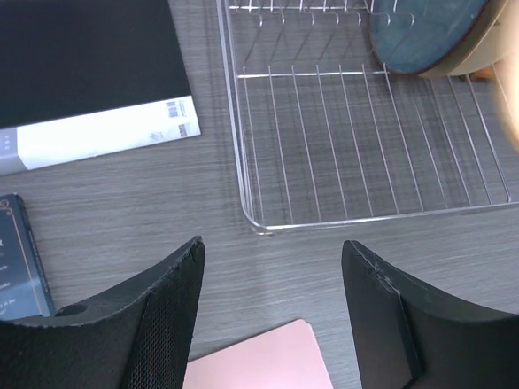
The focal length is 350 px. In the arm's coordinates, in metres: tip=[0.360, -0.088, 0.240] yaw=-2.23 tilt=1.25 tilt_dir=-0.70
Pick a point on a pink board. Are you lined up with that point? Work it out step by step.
Pink board: pixel (272, 375)
Spot straight below the gripper: (256, 301)
Error right in the image: about 0.017 m
Error up in the image: about -0.069 m
Image right, in the arm's axes = (cos(yaw), sin(yaw)) = (cos(-2.23), sin(-2.23)) = (-0.612, -0.790)
Image up, in the arm's axes = (-sin(yaw), cos(yaw)) = (0.790, -0.612)
Move = error right * image right + error up * image up = 0.017 * (-0.612, -0.790) + (-0.069) * (0.790, -0.612) = (-0.065, 0.029) m
Goal = tip + move = (0.360, -0.088) + (-0.065, 0.029) = (0.295, -0.059) m
Distance to move = sqrt((-0.065)^2 + 0.029^2) = 0.071 m
Lined up (within 0.02 m)? 0.071 >= 0.02, so no
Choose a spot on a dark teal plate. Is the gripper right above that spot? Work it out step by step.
Dark teal plate: pixel (441, 16)
Spot straight below the gripper: (256, 301)
Error right in the image: about 0.185 m
Error up in the image: about 0.282 m
Image right, in the arm's axes = (cos(yaw), sin(yaw)) = (cos(-2.23), sin(-2.23)) = (-0.612, -0.790)
Image up, in the arm's axes = (-sin(yaw), cos(yaw)) = (0.790, -0.612)
Move = error right * image right + error up * image up = 0.185 * (-0.612, -0.790) + 0.282 * (0.790, -0.612) = (0.110, -0.319) m
Goal = tip + move = (0.360, -0.088) + (0.110, -0.319) = (0.470, -0.407) m
Distance to move = sqrt(0.110^2 + (-0.319)^2) = 0.337 m
Lined up (within 0.02 m)? 0.337 >= 0.02, so no
